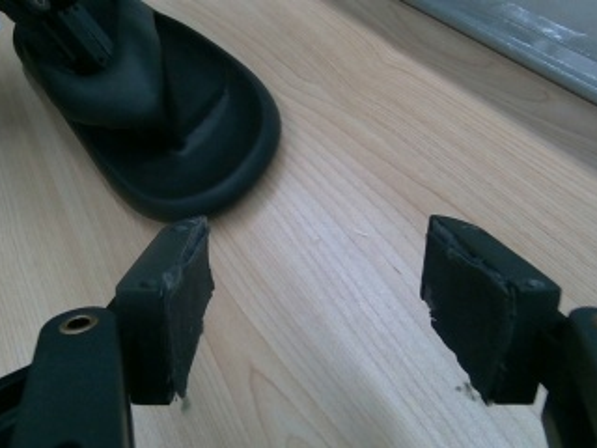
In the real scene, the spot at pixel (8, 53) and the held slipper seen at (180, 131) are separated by 0.23 m, point to point.
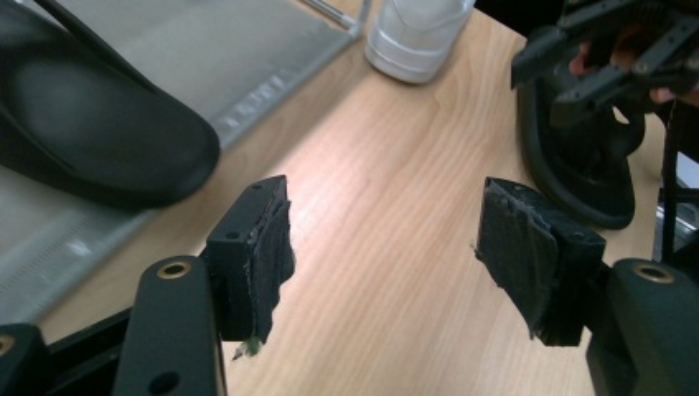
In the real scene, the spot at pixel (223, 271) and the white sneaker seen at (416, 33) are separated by 0.31 m, point to point.
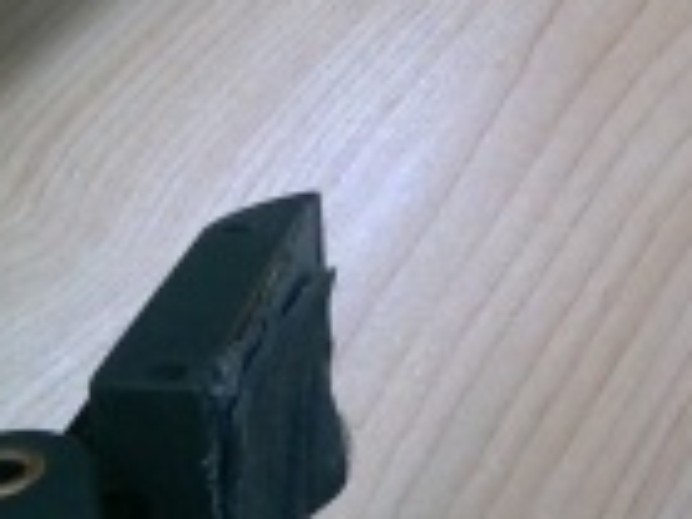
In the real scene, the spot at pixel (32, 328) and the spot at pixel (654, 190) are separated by 0.12 m, point to point.
